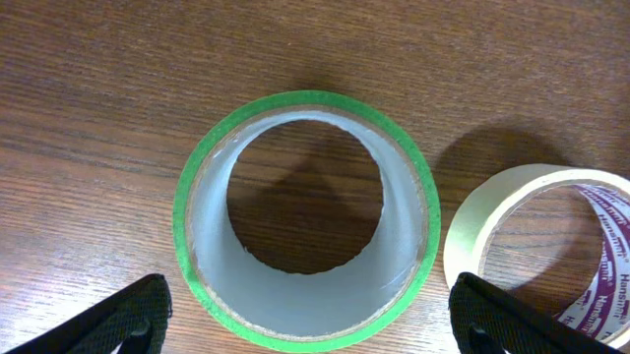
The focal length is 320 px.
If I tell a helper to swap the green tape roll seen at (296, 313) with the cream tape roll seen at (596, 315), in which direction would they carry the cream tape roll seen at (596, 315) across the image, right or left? left
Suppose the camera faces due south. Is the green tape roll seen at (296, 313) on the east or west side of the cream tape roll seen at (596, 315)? east
